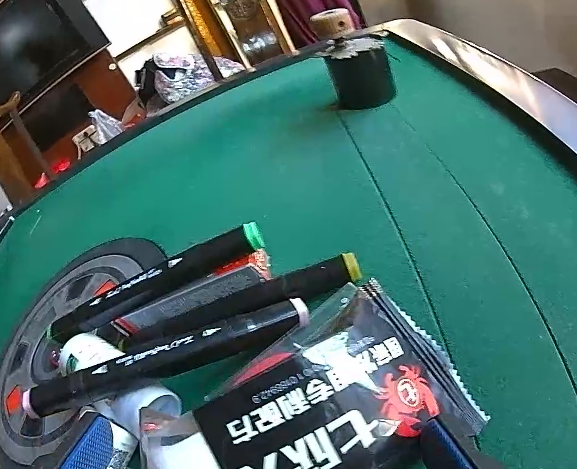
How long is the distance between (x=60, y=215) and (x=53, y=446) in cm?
36.2

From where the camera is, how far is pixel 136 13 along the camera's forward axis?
1.715 meters

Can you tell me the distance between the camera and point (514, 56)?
3.428ft

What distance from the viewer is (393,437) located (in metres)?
0.101

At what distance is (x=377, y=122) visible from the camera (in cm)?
29.7

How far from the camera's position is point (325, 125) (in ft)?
1.058

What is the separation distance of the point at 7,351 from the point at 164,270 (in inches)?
9.69

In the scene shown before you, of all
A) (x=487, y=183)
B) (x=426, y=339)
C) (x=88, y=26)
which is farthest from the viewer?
(x=88, y=26)

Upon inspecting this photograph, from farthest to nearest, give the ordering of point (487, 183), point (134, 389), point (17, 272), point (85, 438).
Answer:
point (17, 272) > point (487, 183) > point (134, 389) > point (85, 438)

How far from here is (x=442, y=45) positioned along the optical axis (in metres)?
0.379

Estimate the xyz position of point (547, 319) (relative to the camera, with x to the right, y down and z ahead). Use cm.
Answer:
(11.6, 3.1, 13.4)

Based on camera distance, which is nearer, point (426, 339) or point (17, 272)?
point (426, 339)

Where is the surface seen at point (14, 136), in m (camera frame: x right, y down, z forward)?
(-1.794, -0.769, 1.955)

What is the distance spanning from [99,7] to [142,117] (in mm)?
778

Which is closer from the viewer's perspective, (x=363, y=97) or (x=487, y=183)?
(x=487, y=183)

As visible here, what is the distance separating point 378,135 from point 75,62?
82.94 inches

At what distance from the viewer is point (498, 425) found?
112 mm

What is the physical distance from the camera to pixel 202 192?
1.033 feet

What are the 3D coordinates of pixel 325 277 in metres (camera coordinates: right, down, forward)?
(0.018, 0.020, 0.180)

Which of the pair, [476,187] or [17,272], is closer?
[476,187]

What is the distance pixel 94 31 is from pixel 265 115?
1.884 meters

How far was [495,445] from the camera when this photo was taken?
0.107m

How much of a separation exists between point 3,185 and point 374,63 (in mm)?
1129
